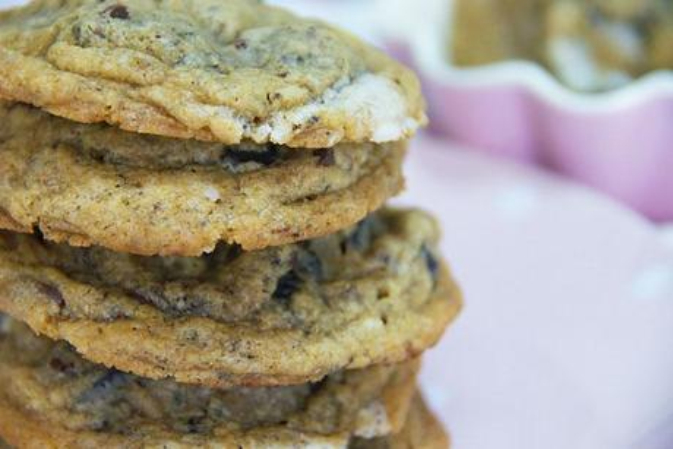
The estimated length of the chocolate chip at (250, 157) is 1 cm.
The photo places the chocolate chip at (250, 157) at a depth of 28 cm.
